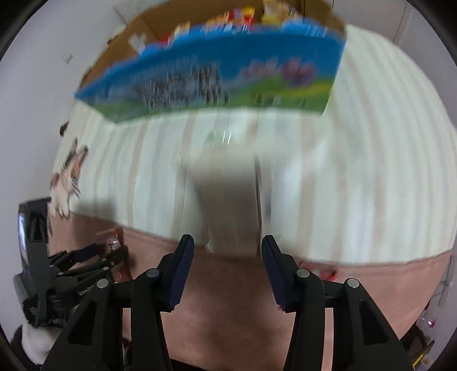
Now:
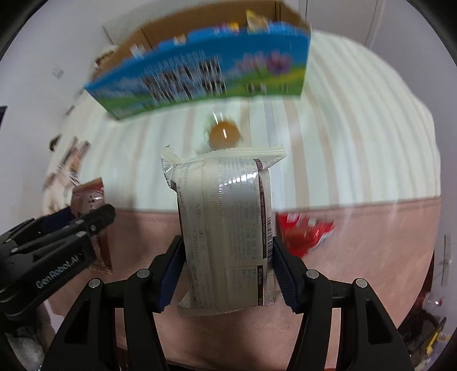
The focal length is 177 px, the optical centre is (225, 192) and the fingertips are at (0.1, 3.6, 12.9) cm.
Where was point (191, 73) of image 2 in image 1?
[186, 81]
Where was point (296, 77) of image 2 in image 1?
[320, 91]
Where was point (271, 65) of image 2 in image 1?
[289, 74]
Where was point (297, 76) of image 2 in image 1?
[321, 90]
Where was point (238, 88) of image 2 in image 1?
[245, 99]
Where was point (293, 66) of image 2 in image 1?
[317, 77]
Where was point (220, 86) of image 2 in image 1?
[222, 97]
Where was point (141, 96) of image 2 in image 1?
[135, 103]
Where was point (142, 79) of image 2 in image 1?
[131, 87]
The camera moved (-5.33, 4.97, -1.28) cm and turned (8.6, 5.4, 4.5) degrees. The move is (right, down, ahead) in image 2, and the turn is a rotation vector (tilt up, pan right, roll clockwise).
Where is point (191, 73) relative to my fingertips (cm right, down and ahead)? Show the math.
Same point in image 1: (186, 81)
Lens distortion: too large to triangulate
Depth ≈ 19.8 cm
Right of the camera ≈ -4.6 cm
Down from the camera ≈ -16.1 cm
Offset = (right, down, depth) − fingertips = (-4.6, -16.1, 19.8) − (0.1, 3.6, 12.9) = (-4.7, -19.7, 6.9) cm
If I closed now, would that point be between the fingertips? no
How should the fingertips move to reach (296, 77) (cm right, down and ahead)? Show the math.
Same point in image 1: (320, 91)
Lens distortion: too large to triangulate
Depth ≈ 18.7 cm
Right of the camera ≈ 9.6 cm
Down from the camera ≈ -15.5 cm
Offset = (right, down, depth) − fingertips = (9.6, -15.5, 18.7) − (0.1, 3.6, 12.9) = (9.5, -19.1, 5.8) cm
If I closed now, would that point be between the fingertips? no
